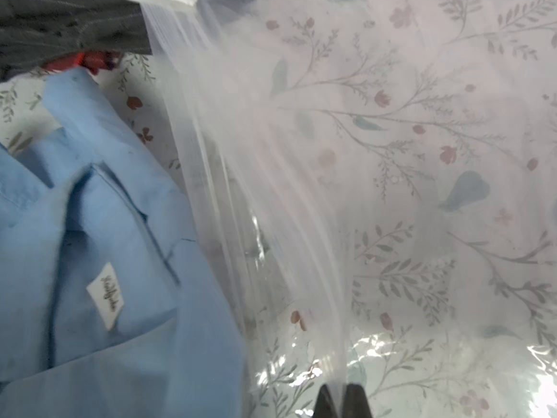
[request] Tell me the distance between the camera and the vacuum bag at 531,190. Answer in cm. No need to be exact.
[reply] 18cm.
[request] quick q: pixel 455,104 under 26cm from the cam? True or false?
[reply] True.
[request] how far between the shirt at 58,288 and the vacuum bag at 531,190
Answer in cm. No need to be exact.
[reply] 28cm.
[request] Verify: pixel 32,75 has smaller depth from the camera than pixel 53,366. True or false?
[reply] False.
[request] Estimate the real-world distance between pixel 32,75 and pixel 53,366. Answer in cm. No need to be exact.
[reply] 20cm.
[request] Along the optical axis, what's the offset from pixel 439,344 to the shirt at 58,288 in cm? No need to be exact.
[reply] 3cm.
